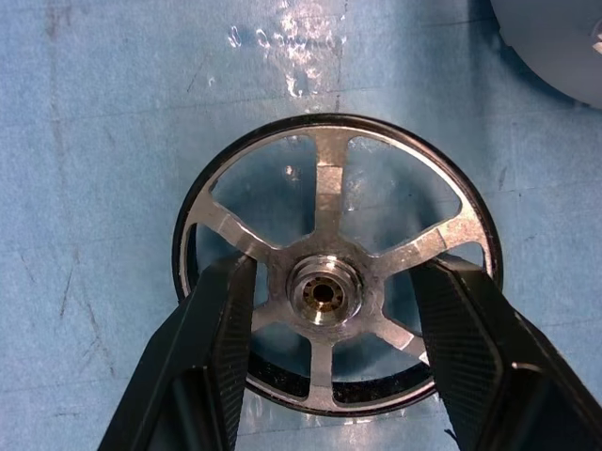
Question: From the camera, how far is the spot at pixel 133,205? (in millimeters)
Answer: 118mm.

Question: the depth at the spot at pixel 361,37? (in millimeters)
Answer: 113mm.

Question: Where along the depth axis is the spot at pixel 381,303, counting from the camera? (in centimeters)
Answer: 9.6cm.

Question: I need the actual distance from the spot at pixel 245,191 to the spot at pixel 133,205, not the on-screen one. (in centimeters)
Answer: 3.7cm.

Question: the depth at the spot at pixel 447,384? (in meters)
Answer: 0.078m.

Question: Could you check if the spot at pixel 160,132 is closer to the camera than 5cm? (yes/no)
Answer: No.

